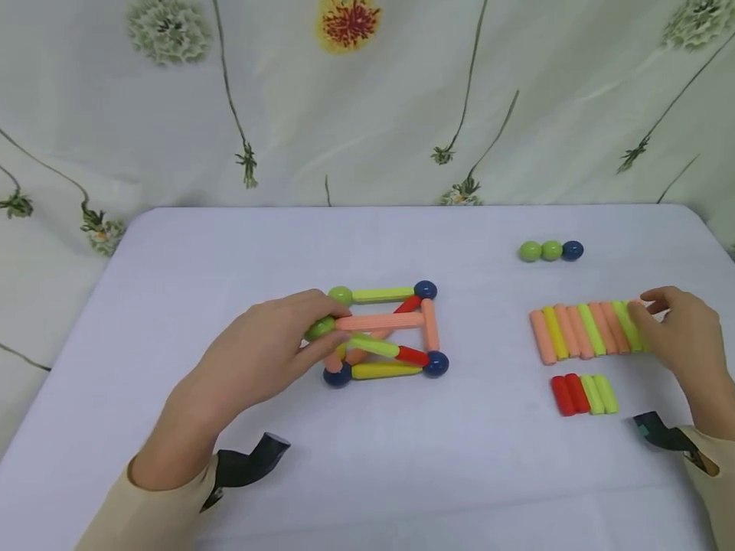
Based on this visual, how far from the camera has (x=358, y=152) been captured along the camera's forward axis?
0.554 meters

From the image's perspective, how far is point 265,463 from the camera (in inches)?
13.44

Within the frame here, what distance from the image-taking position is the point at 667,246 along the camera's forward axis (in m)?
0.565

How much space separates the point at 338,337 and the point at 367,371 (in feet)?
0.428

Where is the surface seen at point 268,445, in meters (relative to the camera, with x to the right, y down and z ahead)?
(-0.086, 0.167, 0.347)

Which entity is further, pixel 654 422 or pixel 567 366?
pixel 567 366

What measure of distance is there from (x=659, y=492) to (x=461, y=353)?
0.267m

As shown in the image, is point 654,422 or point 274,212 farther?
point 274,212

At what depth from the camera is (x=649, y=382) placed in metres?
0.408

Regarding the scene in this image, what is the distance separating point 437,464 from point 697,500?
272 mm

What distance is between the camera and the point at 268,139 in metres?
0.562

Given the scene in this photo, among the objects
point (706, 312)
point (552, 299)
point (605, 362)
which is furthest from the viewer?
point (552, 299)

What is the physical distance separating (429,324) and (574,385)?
204 millimetres

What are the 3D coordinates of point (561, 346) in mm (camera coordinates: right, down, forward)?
(262, 107, 465)

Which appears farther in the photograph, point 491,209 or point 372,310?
point 491,209

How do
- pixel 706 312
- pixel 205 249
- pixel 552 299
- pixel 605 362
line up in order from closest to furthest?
pixel 706 312 < pixel 605 362 < pixel 552 299 < pixel 205 249

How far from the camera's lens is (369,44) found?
423 millimetres

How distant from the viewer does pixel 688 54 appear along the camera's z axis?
40.7 centimetres

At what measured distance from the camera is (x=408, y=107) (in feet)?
1.561

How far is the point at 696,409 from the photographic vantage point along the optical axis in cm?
33.9

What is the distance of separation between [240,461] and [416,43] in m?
0.498

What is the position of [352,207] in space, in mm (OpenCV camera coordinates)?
(-25, -134, 669)

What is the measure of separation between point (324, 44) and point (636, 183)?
573 mm
